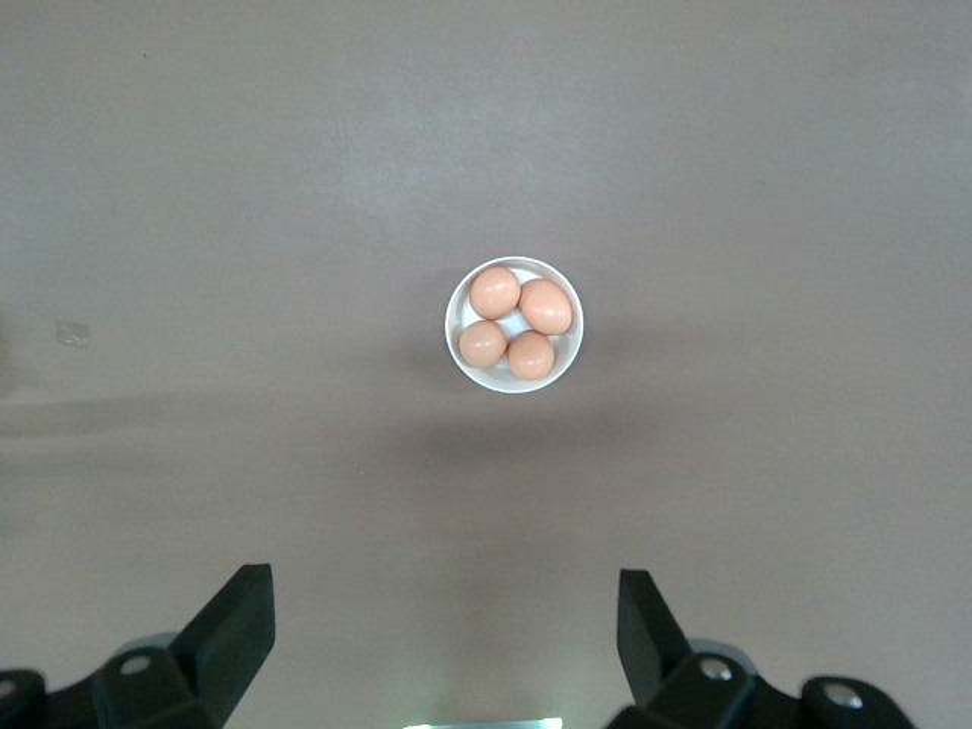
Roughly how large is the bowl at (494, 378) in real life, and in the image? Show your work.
Actual size: about 12.1 cm
Edges: (445, 325), (582, 325)
Size in pixels = 582 - 445 = 137 px
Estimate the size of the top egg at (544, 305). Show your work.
Actual size: about 5.1 cm
Edges: (532, 280), (559, 333)
Size in pixels = sqrt((559 - 532)^2 + (333 - 280)^2) = 59 px
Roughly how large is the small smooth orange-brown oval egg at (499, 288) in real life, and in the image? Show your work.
Actual size: about 4.4 cm
Edges: (472, 307), (515, 278)
Size in pixels = sqrt((515 - 472)^2 + (307 - 278)^2) = 52 px
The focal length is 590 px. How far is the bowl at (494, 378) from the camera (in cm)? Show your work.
Distance = focal length * actual size / size in pixels = 590 * 12.1 / 137 = 52.1 cm
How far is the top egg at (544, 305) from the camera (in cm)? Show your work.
Distance = focal length * actual size / size in pixels = 590 * 5.1 / 59 = 51.0 cm
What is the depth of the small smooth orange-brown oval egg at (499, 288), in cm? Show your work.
Distance = focal length * actual size / size in pixels = 590 * 4.4 / 52 = 49.9 cm
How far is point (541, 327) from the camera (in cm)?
51.2
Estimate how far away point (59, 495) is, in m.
0.591
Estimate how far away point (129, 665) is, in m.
0.104
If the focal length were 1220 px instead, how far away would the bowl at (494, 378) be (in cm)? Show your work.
Distance = focal length * actual size / size in pixels = 1220 * 12.1 / 137 = 107.8 cm
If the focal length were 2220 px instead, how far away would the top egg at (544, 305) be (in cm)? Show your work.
Distance = focal length * actual size / size in pixels = 2220 * 5.1 / 59 = 191.9 cm
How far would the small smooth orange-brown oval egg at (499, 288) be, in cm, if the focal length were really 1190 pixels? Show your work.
Distance = focal length * actual size / size in pixels = 1190 * 4.4 / 52 = 100.7 cm
